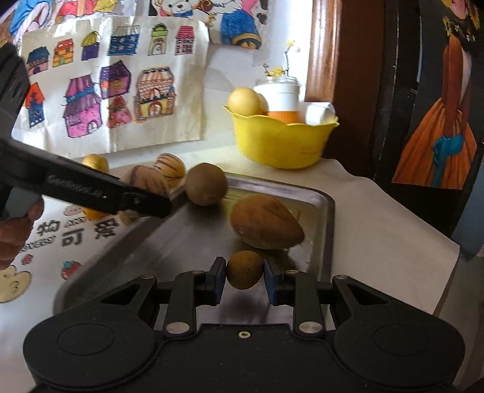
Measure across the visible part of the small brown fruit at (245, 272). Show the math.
True size: about 2.5 cm
Edges: (245, 250), (245, 289)
Size in the image = 289 - 250 = 39 px
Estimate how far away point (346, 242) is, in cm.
23.8
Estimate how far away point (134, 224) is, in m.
0.23
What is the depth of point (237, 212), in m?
0.21
